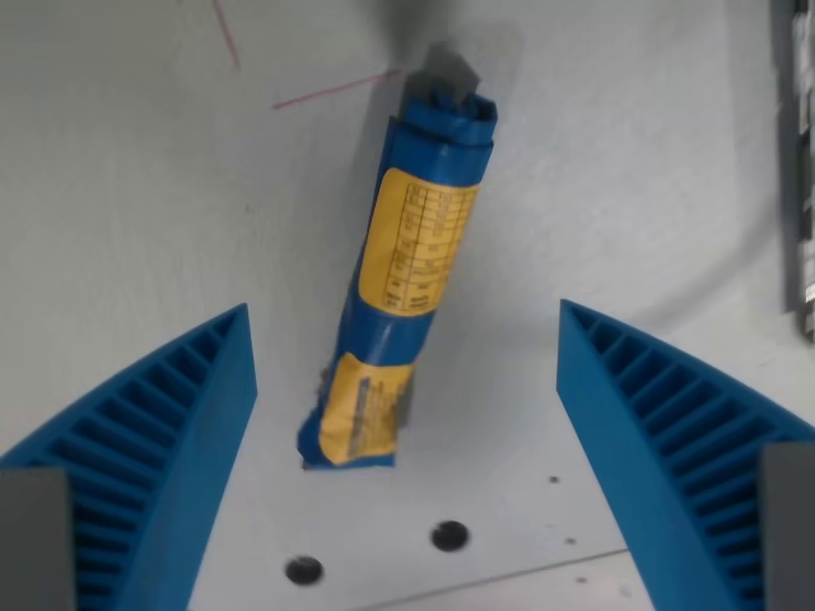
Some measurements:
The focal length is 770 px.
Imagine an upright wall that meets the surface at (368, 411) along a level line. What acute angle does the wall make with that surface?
82°

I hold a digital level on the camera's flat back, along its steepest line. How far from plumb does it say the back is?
64°

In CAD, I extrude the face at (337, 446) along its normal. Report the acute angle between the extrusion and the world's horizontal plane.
70°

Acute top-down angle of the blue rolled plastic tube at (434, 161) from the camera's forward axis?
17°

